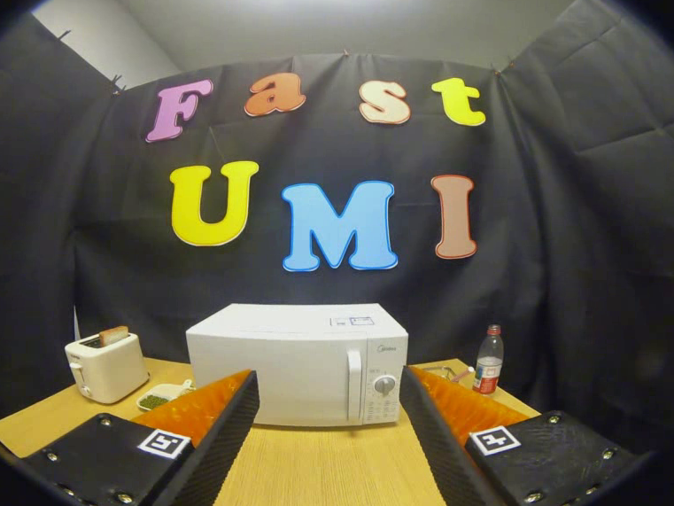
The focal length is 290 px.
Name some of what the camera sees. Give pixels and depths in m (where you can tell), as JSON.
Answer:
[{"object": "toaster", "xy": [106, 367], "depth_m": 0.438}, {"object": "white microwave", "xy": [297, 362], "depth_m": 0.457}, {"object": "wooden table", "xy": [324, 478]}, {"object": "small dish", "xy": [162, 396], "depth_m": 0.528}, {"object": "bottle", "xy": [488, 360], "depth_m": 0.517}]

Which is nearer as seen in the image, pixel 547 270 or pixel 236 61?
pixel 547 270

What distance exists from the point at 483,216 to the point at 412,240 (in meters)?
0.27

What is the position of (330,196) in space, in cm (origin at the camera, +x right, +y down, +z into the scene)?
(-1.9, -20.1, 87.9)

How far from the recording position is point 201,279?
84.5 centimetres

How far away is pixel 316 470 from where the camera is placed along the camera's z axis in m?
0.33

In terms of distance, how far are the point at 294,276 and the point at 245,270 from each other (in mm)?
154

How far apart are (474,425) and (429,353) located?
0.84 metres

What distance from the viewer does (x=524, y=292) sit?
77.0cm

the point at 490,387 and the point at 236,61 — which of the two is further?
the point at 236,61

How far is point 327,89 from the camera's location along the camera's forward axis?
897 mm

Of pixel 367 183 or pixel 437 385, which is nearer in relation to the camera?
pixel 437 385

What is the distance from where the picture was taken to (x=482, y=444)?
2.46 inches

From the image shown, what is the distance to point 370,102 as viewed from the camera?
2.932 feet

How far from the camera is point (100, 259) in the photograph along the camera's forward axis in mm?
792

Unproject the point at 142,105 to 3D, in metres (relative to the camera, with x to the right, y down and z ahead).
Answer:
(-0.819, -0.724, 0.865)

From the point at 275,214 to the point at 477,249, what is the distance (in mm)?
653

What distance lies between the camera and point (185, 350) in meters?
0.81
